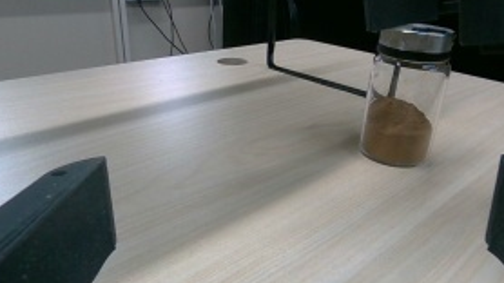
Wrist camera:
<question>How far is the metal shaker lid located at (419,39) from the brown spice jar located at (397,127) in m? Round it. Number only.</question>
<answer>0.07</answer>
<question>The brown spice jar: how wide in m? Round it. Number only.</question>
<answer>0.05</answer>
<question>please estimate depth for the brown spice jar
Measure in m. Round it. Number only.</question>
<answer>0.31</answer>
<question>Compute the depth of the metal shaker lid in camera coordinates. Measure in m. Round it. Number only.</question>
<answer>0.28</answer>
